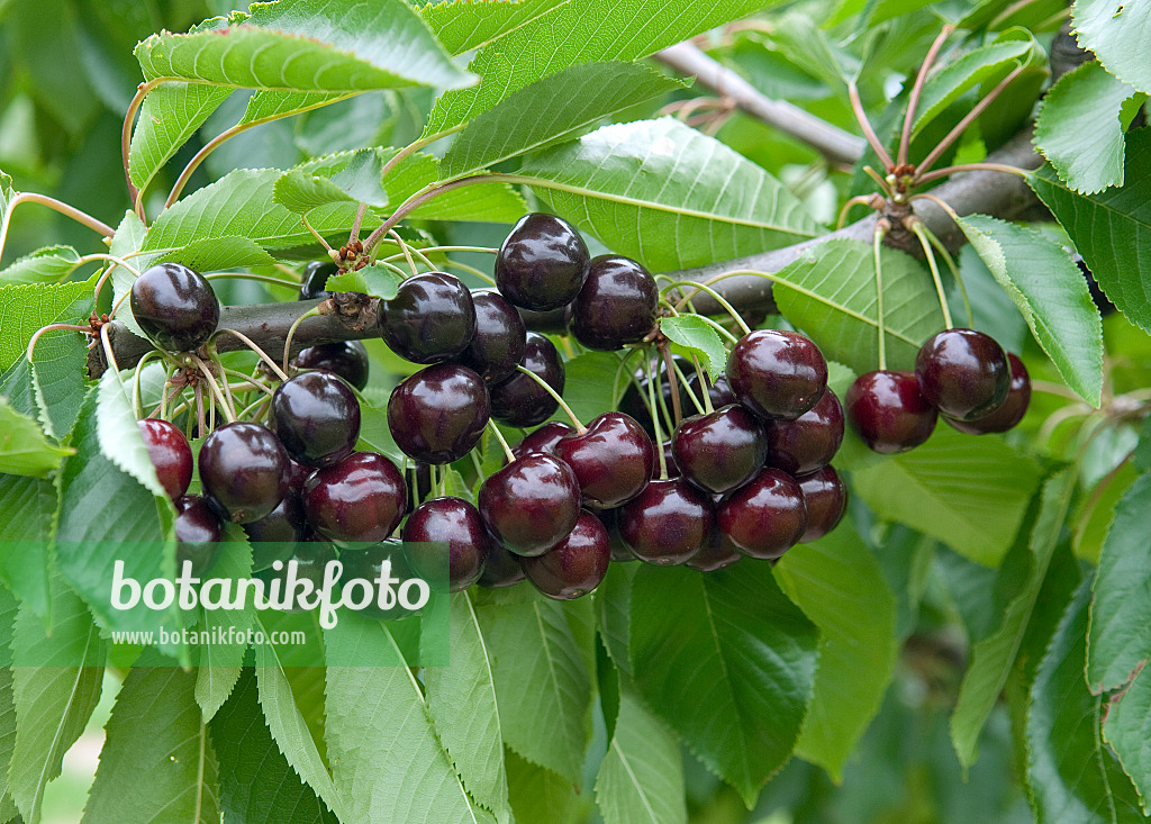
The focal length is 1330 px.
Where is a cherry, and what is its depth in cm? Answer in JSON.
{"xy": [531, 503], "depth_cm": 29.2}
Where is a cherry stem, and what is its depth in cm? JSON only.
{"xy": [554, 397], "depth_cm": 32.6}
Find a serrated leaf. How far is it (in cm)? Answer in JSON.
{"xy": [667, 196], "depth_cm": 36.3}
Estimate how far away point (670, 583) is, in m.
0.361
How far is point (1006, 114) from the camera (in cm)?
42.3
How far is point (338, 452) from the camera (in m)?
0.301
